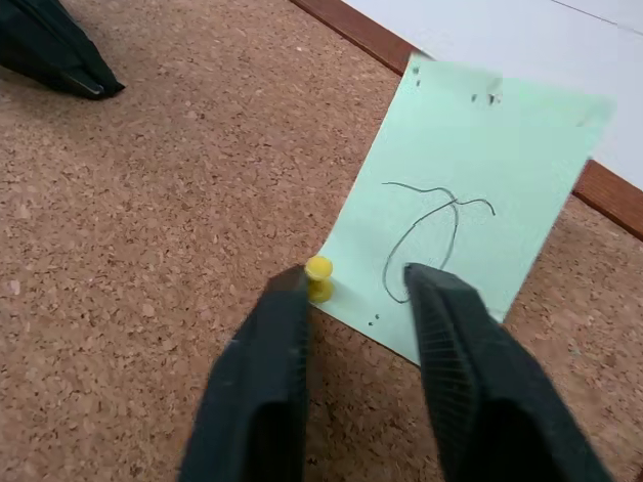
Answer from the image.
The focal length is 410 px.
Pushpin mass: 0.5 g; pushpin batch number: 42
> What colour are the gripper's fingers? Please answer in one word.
Black
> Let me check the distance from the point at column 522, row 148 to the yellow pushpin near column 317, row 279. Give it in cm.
The estimated distance from the yellow pushpin near column 317, row 279 to the point at column 522, row 148 is 6.2 cm.
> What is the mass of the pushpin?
The pushpin has a mass of 0.5 g.
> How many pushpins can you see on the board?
Just one
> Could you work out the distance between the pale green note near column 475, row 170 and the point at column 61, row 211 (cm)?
The segment joining the pale green note near column 475, row 170 and the point at column 61, row 211 has a length of 11.8 cm.
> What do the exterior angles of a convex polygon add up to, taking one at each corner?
They add up to 360 degrees.
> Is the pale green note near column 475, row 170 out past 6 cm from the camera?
yes
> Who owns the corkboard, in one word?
Unknown
